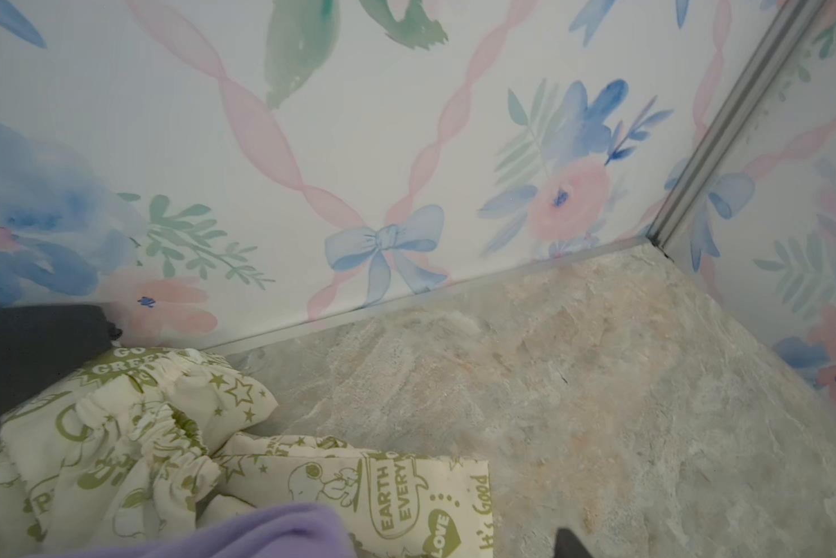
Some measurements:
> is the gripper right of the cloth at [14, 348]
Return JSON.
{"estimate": true}
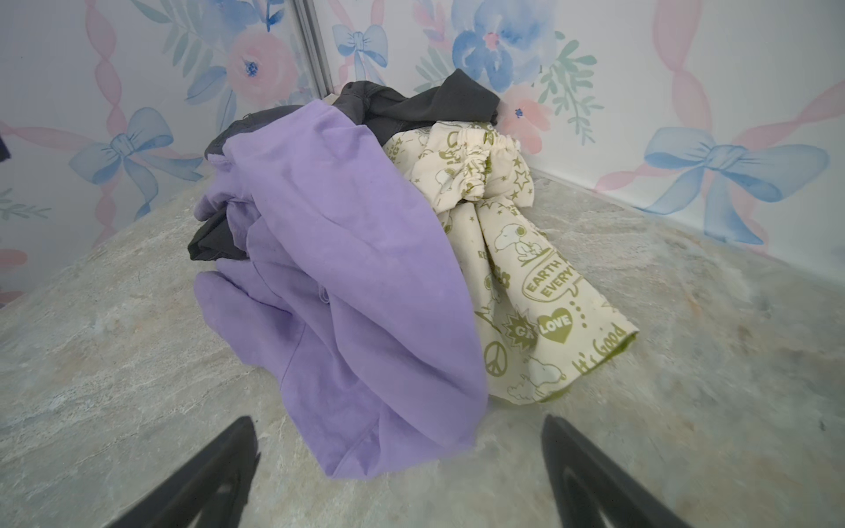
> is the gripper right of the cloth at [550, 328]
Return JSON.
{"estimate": false}
